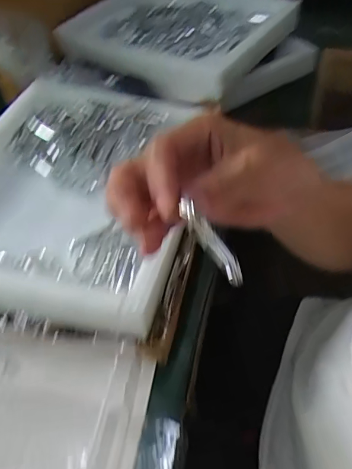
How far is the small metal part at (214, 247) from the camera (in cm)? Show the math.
Endpoints: (179, 201), (242, 284)
Real size: about 5.4 cm
Size in pixels = sqrt((242 - 179)^2 + (284 - 201)^2) = 104 px
Focal length: about 400 px
Depth = focal length * real size / size in pixels = 400 * 5.4 / 104 = 20.8 cm
